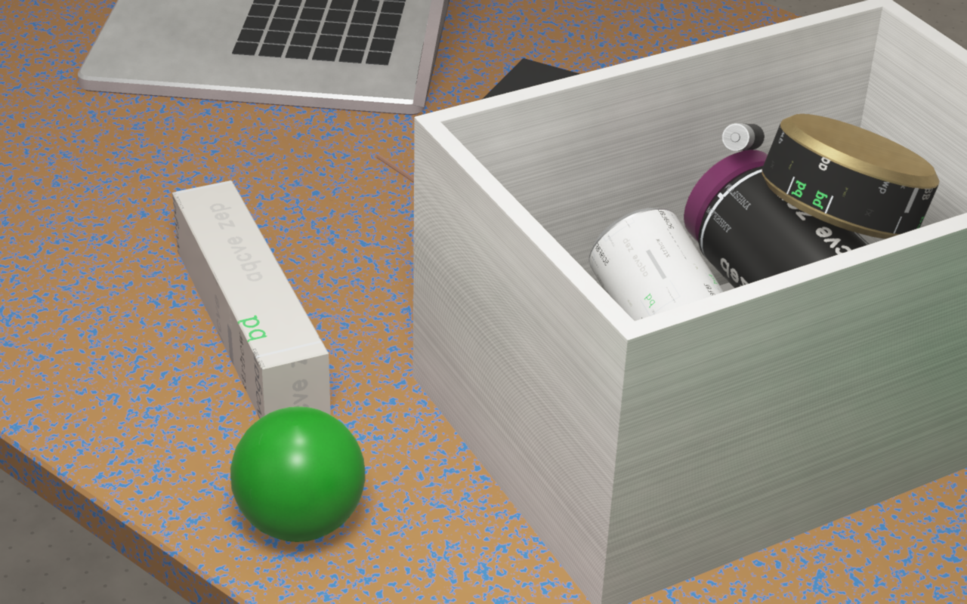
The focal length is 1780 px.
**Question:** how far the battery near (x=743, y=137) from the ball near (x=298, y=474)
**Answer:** 28.9 cm

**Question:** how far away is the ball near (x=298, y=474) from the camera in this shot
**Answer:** 84.8 cm

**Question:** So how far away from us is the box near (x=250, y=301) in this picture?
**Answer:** 97.2 cm

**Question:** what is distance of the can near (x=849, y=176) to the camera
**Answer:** 86.3 cm

